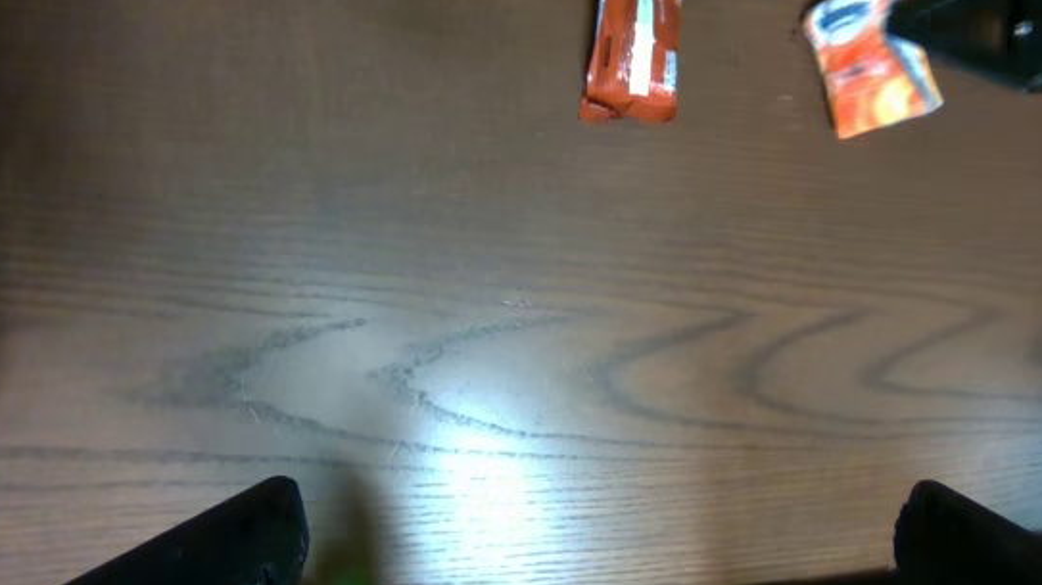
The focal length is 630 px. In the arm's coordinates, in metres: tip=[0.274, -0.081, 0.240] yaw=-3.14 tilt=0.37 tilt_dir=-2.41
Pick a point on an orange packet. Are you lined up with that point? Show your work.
Orange packet: pixel (634, 66)
Spot straight below the gripper: (464, 260)
Offset right in the image ≈ 0.083 m
Offset up in the image ≈ 0.099 m
Image right, in the arm's axes = (cos(yaw), sin(yaw)) = (cos(-3.14), sin(-3.14)) = (-1.000, -0.002)
Image up, in the arm's axes = (-sin(yaw), cos(yaw)) = (0.002, -1.000)
Move = offset right × image right + offset up × image up = 0.083 × (-1.000, -0.002) + 0.099 × (0.002, -1.000) = (-0.083, -0.099) m
Target = tip + move = (0.274, -0.081) + (-0.083, -0.099) = (0.191, -0.180) m
Distance to move = √((-0.083)² + (-0.099)²) = 0.129 m
Lined up (within 0.02 m)? 0.129 ≥ 0.02, so no
